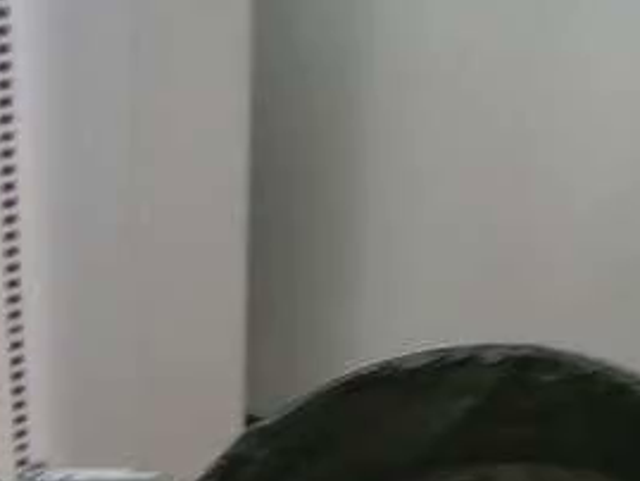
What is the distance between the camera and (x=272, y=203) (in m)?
1.341

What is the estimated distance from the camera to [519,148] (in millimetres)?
1095

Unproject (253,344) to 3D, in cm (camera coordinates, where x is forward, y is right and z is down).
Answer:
(138.9, -9.6, 15.6)

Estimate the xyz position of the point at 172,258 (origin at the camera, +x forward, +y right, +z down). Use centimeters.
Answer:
(95.3, -14.5, 2.0)

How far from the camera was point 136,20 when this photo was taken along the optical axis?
2.871ft

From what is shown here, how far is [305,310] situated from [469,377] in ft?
3.259

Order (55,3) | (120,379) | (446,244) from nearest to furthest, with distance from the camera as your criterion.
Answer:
(55,3)
(120,379)
(446,244)

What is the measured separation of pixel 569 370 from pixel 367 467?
0.097m

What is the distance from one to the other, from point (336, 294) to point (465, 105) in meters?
0.321

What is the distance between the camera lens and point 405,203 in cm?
120.4

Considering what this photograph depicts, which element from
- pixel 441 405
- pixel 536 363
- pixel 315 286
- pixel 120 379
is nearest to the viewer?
pixel 536 363

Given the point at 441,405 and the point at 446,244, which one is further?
the point at 446,244

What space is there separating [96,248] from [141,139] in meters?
0.111

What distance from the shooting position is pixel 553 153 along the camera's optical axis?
42.11 inches

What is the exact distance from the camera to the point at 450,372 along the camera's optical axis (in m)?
0.340

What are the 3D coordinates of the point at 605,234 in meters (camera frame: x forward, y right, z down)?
(1.039, 0.325, -0.007)

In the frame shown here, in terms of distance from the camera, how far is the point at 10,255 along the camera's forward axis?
833 millimetres

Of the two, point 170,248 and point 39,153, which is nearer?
point 39,153

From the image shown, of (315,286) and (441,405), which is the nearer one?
(441,405)

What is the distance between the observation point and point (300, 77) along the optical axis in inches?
50.49

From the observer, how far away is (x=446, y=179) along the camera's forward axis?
45.73 inches

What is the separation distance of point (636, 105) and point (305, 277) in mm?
522

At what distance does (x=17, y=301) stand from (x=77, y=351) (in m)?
0.069
